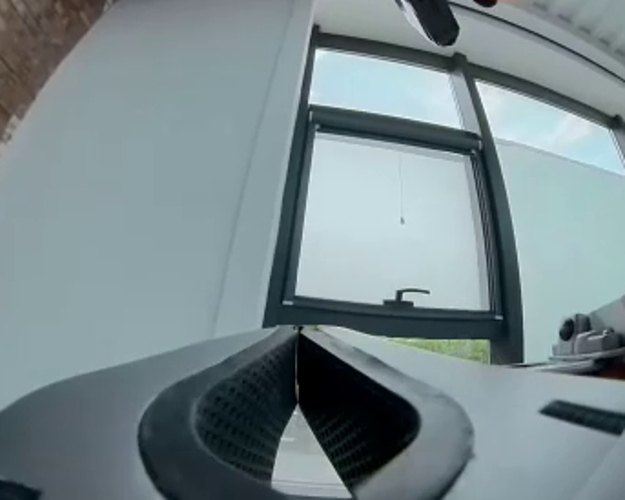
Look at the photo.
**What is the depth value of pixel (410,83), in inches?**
Around 53.0 inches.

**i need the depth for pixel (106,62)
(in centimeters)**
Around 80.2 centimeters.

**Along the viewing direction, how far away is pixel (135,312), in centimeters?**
Around 62.5 centimeters.

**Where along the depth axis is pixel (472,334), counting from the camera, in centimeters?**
Around 99.1 centimeters.

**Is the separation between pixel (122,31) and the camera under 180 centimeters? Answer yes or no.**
Yes.

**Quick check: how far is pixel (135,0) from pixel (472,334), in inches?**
Around 89.4 inches.

